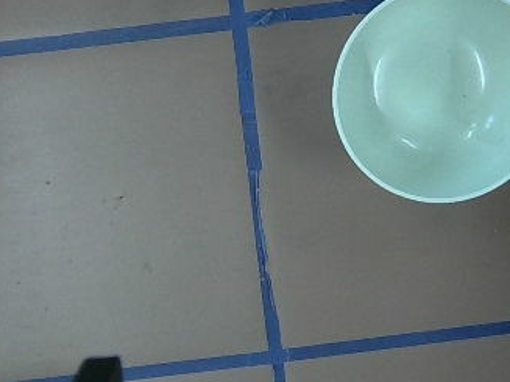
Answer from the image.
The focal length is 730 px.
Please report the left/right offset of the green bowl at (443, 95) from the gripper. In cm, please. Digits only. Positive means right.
9

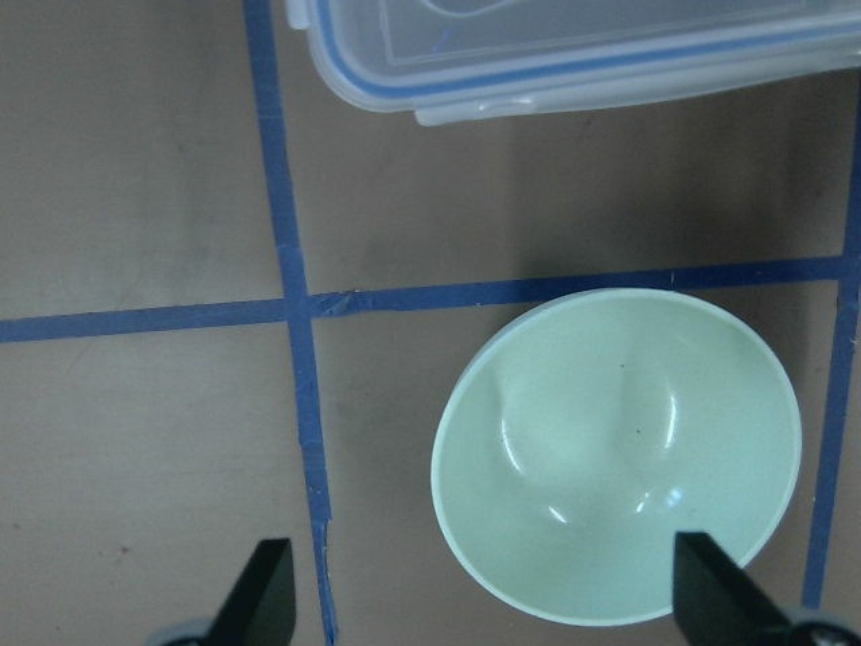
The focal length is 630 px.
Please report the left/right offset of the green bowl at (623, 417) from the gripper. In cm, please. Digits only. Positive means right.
7

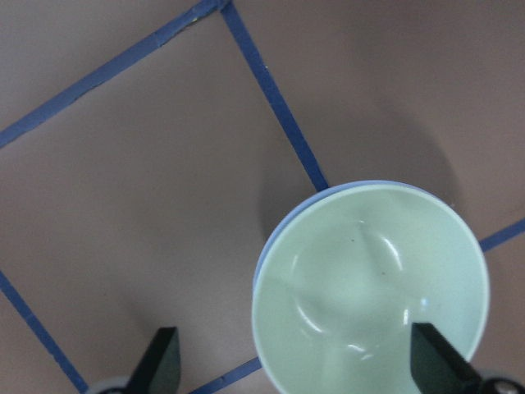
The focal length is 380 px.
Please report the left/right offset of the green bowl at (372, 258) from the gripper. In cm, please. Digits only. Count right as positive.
6

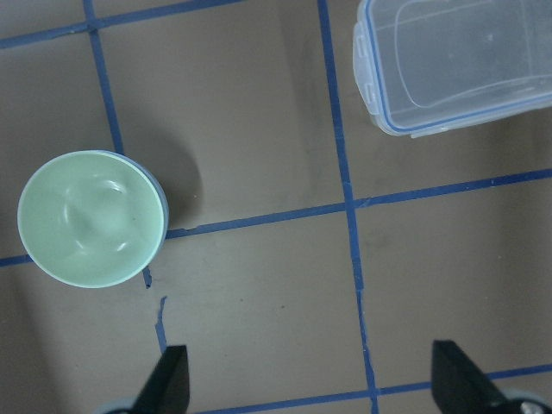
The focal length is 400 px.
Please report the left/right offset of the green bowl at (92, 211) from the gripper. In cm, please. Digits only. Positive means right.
-22

